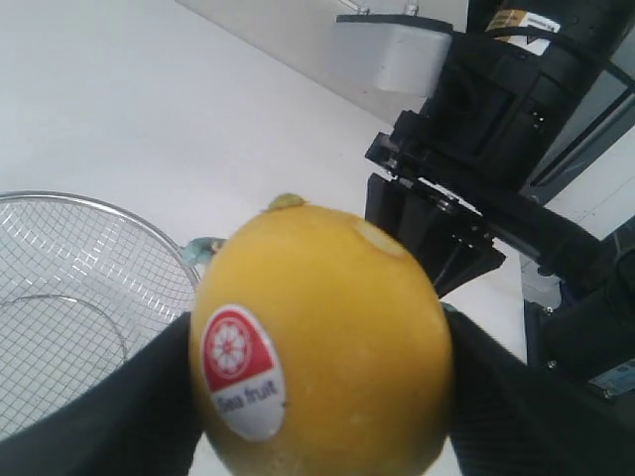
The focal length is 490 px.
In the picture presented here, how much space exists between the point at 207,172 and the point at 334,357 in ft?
1.428

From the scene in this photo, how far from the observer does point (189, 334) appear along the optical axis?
10.1 centimetres

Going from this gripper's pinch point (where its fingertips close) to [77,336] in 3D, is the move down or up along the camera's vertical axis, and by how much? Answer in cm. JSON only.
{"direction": "down", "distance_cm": 5.0}

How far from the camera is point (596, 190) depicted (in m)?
1.163

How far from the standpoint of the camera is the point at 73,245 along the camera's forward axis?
0.349m

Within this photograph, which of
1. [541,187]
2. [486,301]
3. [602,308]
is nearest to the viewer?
[602,308]

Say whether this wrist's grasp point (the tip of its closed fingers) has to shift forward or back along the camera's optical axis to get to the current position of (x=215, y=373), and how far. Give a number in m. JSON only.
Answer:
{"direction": "back", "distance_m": 0.034}

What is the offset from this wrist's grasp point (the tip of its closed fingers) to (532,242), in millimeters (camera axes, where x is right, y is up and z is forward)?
(93, 20, 95)

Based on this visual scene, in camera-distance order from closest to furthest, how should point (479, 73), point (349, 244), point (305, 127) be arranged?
point (349, 244), point (479, 73), point (305, 127)

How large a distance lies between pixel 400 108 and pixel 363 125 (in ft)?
0.391

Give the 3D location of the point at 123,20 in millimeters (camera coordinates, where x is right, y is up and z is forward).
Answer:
(-235, 239, 602)

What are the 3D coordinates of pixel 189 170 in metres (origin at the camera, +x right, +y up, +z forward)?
(-0.126, 0.046, 0.486)

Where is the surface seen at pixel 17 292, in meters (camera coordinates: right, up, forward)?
(-0.200, -0.051, 0.330)

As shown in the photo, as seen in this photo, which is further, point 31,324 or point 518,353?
point 518,353

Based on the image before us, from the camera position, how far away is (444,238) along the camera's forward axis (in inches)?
8.98

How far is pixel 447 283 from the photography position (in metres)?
0.237

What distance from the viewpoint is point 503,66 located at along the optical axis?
20.5 centimetres

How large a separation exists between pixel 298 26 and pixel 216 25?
0.469 feet

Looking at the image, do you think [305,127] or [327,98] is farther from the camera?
[327,98]

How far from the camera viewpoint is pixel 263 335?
0.081 m

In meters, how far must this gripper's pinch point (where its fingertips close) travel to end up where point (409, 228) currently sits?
0.125

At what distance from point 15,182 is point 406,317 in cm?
40.5

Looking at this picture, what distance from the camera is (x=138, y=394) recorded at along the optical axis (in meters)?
0.080

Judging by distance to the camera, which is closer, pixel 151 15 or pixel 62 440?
pixel 62 440

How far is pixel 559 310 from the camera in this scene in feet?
1.854

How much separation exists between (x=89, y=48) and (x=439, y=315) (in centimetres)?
56.1
